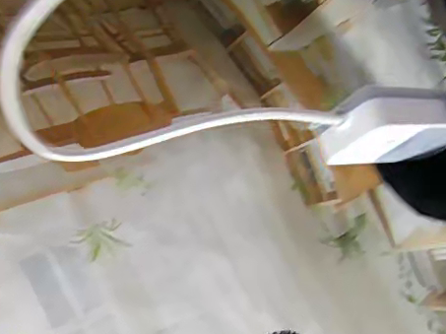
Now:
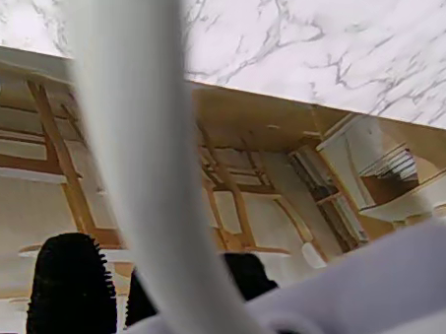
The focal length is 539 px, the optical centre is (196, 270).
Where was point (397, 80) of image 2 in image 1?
out of view
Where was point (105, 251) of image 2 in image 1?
hidden
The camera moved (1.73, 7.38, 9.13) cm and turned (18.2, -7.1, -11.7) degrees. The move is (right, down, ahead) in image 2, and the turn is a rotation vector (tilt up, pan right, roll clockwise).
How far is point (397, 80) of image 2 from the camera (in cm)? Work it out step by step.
Same point in image 1: out of view, so can't triangulate
Depth ~ 57.4 cm
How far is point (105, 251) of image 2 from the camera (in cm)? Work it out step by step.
Same point in image 1: hidden, so can't triangulate
Depth ~ 68.1 cm
